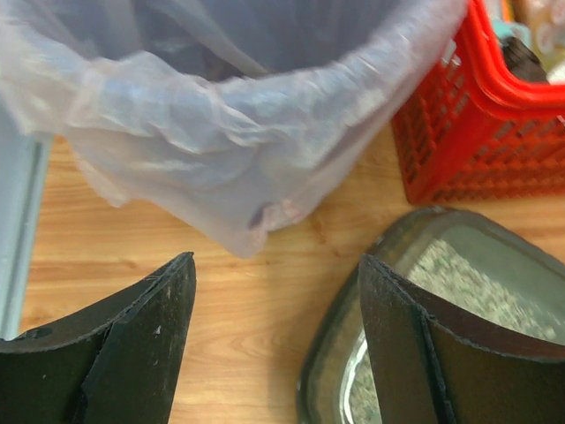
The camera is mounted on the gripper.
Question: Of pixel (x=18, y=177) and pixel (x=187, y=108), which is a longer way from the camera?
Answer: pixel (x=18, y=177)

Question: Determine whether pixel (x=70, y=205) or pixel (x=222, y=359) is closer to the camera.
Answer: pixel (x=222, y=359)

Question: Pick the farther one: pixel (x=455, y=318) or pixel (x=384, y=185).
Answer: pixel (x=384, y=185)

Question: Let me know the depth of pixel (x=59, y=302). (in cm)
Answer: 40.1

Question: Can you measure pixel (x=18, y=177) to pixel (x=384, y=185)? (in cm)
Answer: 46.4

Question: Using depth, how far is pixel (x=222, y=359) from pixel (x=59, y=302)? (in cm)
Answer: 18.6

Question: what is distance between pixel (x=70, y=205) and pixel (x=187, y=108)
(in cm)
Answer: 35.7

